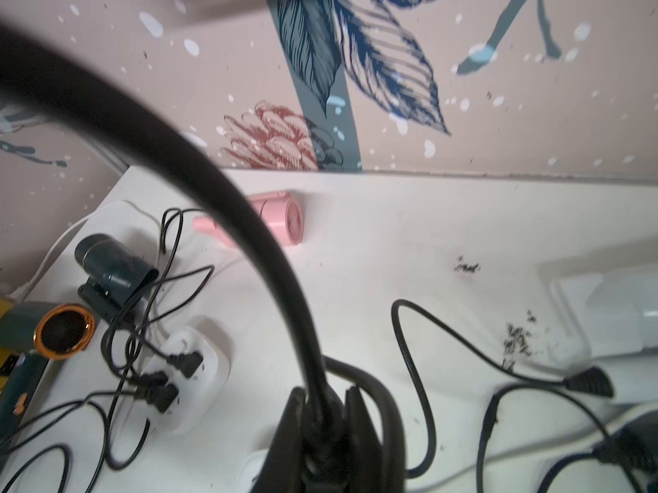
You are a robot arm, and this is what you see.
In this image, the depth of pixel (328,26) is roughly 14 inches.
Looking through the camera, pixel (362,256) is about 15 inches away.
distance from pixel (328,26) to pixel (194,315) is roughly 16 inches
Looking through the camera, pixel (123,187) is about 25 inches away.
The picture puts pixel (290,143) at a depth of 20 inches.
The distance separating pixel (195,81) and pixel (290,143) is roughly 7 inches.
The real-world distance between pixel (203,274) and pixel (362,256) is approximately 10 inches.
